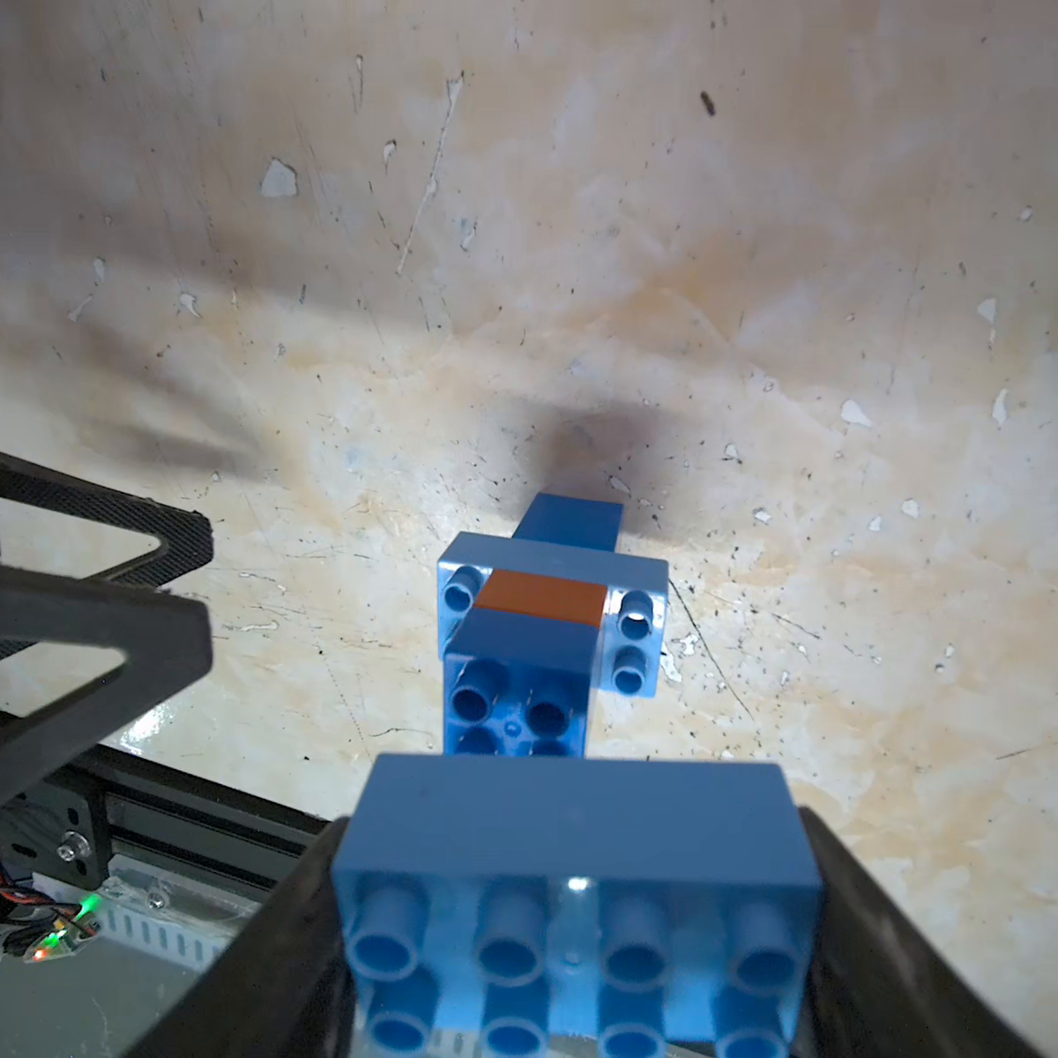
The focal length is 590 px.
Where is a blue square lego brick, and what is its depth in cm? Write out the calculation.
Location: (518, 659)
Opposite edges: (443, 679), (591, 687)
Size in the image = √((591 − 443)² + (687 − 679)²) = 148 px
Real size ≈ 3.2 cm
Depth = focal length × real size / size in the image = 590 × 3.2 / 148 = 12.8 cm
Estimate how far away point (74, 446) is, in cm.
24.3
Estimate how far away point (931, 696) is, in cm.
21.3
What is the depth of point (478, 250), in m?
0.19
